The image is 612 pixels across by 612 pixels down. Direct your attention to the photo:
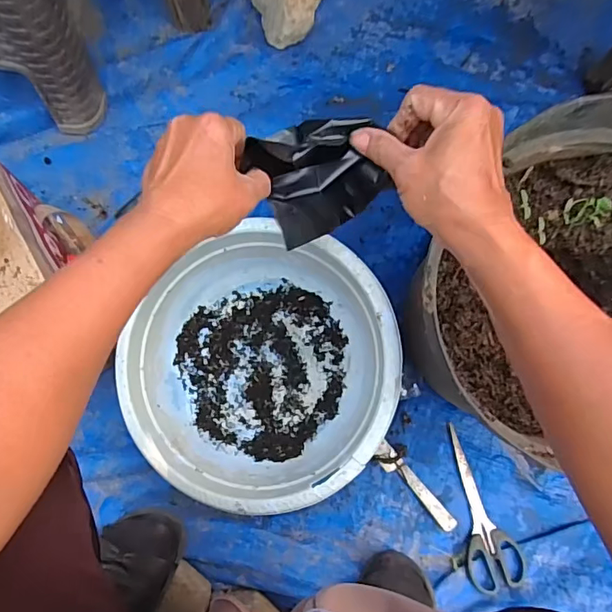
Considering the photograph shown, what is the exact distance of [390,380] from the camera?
496 millimetres

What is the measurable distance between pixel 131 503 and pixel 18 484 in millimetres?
401

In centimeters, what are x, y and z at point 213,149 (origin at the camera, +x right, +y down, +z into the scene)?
(-6.0, -9.7, 31.7)

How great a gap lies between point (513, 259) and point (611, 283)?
333 mm

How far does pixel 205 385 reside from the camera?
62.2 centimetres

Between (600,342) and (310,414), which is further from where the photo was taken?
(310,414)

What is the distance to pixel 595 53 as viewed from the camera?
75.1 centimetres

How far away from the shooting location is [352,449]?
19.80 inches

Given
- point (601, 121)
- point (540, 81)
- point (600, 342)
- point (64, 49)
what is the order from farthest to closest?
1. point (540, 81)
2. point (64, 49)
3. point (601, 121)
4. point (600, 342)

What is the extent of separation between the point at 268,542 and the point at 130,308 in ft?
1.391

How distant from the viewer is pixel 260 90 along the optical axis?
0.710 metres

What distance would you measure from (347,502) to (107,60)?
27.00 inches

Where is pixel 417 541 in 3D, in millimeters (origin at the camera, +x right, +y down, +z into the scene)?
(135, 293, 605)

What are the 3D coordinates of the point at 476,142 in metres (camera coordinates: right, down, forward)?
(0.098, -0.095, 0.320)

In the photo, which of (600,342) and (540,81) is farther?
(540,81)

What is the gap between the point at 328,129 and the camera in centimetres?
36.6

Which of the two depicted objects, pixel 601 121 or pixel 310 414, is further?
pixel 310 414

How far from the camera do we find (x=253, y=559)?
56.5 centimetres

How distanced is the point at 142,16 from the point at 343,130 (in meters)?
0.531

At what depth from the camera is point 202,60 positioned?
706 mm

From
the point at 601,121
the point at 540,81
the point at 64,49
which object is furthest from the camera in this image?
the point at 540,81

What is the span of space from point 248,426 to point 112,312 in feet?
1.265

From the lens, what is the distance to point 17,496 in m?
0.211
